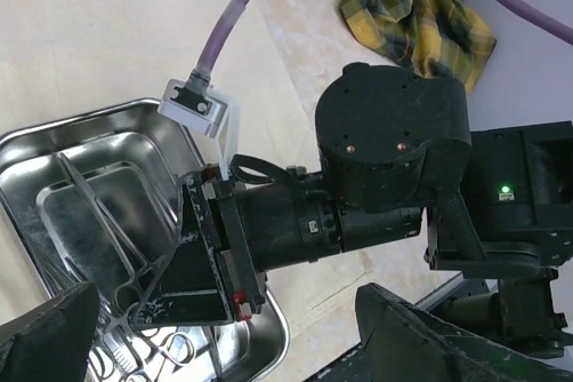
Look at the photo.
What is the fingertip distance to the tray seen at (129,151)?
My estimate: 26.7 centimeters.

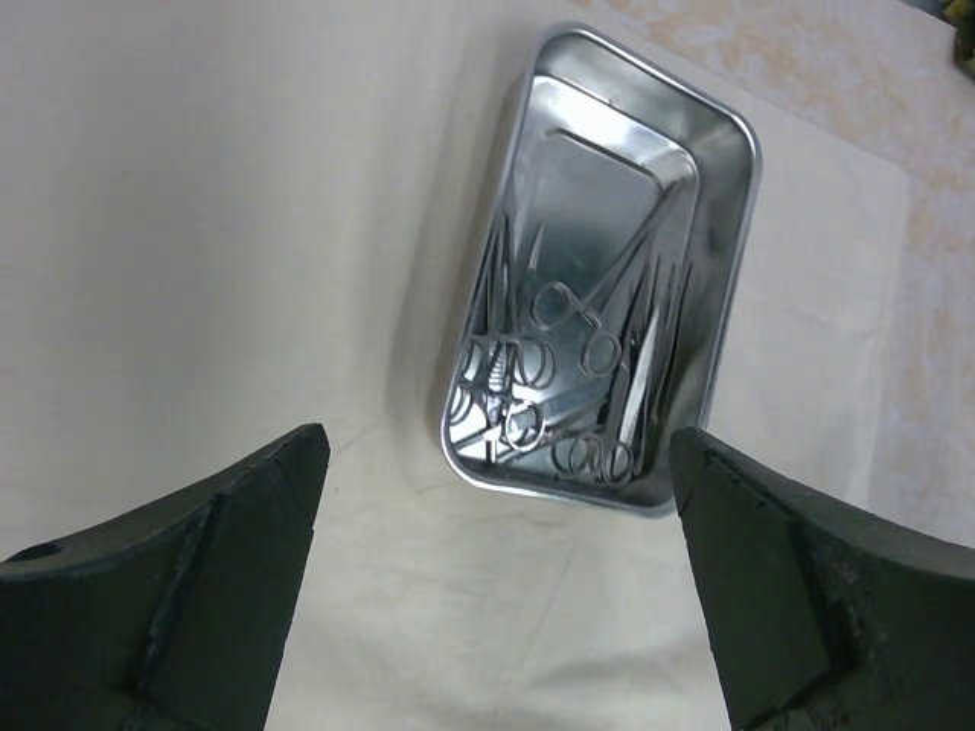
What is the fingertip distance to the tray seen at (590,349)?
My estimate: 21.8 centimeters.

